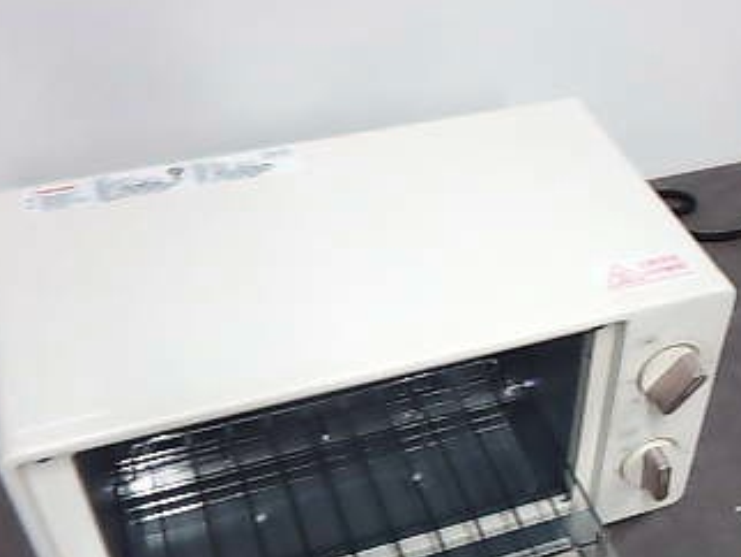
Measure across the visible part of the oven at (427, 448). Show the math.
Physical size: about 36.1 cm
Opposite edges: (12, 498), (702, 415)
Apparent size = sqrt((702 - 12)^2 + (498 - 415)^2) = 695 px
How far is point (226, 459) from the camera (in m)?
0.665
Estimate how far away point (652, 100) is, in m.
0.933
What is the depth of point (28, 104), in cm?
73.9
